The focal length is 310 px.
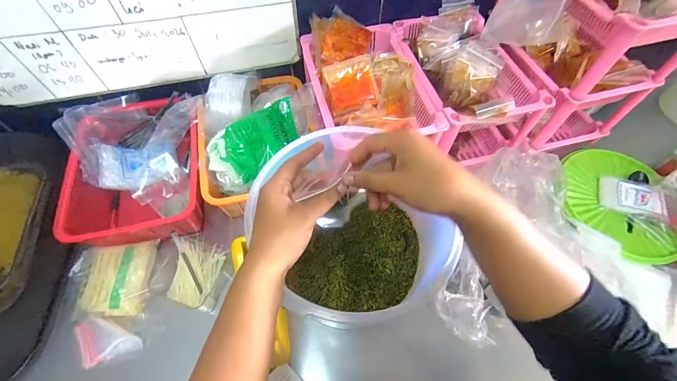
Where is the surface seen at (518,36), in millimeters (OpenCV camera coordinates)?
(373, -318, 646)

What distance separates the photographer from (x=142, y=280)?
0.551 meters

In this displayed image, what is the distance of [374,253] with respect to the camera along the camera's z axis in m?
0.494

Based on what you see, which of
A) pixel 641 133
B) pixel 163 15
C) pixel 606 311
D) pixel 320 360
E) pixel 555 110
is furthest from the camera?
pixel 641 133

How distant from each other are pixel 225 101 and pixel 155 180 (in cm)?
23.1

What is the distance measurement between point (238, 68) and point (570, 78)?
2.281ft

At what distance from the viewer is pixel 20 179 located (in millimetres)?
639

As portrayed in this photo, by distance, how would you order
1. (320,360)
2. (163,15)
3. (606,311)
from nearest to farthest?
1. (606,311)
2. (163,15)
3. (320,360)

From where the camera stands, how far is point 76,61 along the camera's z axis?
0.565 meters

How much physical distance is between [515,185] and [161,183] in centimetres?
68.1

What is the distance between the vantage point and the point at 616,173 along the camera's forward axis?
69.3 cm

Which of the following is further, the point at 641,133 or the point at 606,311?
the point at 641,133

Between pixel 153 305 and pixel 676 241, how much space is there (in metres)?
0.984

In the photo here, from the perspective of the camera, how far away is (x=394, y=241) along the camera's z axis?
1.644ft

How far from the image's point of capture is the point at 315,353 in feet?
2.358

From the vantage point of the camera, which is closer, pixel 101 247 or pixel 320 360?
pixel 101 247

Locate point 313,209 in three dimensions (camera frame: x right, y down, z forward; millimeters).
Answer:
(-25, 19, 313)

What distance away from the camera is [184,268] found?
1.786 ft

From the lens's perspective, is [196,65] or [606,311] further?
[196,65]

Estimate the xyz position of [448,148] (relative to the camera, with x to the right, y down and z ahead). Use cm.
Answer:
(19.5, -7.5, 55.3)

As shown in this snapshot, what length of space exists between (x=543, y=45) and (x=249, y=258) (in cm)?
73.4

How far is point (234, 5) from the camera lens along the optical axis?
548 millimetres

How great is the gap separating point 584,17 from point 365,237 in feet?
1.708
